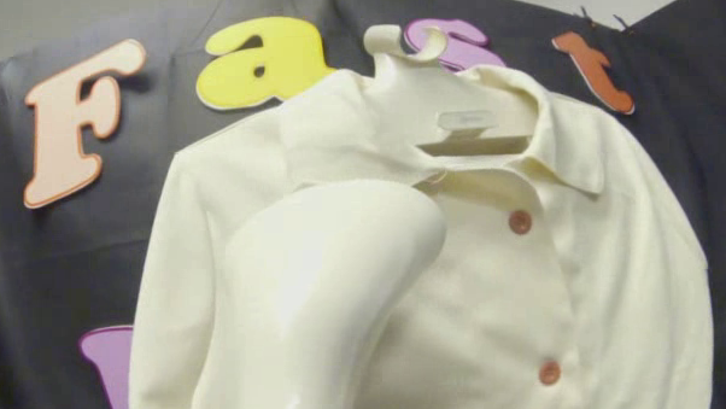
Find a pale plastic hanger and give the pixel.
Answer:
(410, 65)

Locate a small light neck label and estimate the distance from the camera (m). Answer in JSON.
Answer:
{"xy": [469, 121], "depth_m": 0.251}

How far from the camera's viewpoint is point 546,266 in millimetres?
205

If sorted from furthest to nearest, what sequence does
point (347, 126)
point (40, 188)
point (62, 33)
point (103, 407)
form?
point (62, 33)
point (40, 188)
point (103, 407)
point (347, 126)

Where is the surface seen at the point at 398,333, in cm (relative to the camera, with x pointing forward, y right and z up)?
(17.9, 1.8, -6.9)

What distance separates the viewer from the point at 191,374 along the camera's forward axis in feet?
0.522

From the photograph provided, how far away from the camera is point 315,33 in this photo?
66.6 cm

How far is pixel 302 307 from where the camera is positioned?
11.6 centimetres

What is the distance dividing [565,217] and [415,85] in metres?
0.142

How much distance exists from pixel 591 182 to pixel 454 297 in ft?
0.481

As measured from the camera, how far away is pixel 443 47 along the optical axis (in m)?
0.292

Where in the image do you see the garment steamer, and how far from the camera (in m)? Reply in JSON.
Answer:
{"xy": [308, 351], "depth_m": 0.108}

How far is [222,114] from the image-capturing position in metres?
0.585

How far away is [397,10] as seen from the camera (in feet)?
2.410

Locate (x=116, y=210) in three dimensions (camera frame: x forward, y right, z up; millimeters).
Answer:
(512, -363, 8)

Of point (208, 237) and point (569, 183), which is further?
point (569, 183)

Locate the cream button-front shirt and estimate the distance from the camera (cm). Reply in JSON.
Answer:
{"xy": [597, 327], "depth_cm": 20.3}

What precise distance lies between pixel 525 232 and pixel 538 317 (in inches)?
2.13

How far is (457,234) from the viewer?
20.5 cm

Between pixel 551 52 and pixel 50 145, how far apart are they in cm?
100.3
